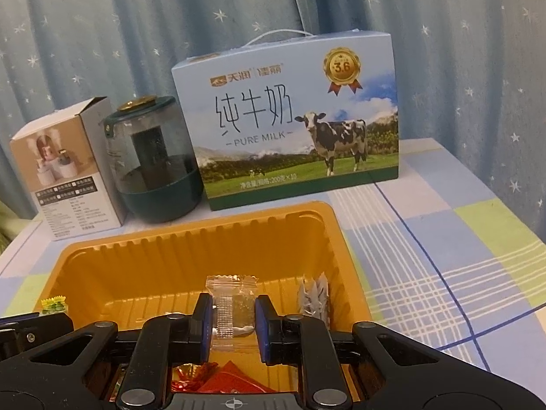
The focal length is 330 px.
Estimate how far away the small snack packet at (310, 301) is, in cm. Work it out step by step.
True size ~ 2.3 cm
Edges: (297, 302), (329, 301)
Size in the image = sqrt((329 - 297)**2 + (302 - 301)**2) = 32 px
Depth = focal length * true size / size in the image = 330 * 2.3 / 32 = 23.7 cm
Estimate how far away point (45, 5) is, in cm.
61.8
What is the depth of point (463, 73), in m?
0.445
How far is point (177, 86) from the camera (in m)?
0.368
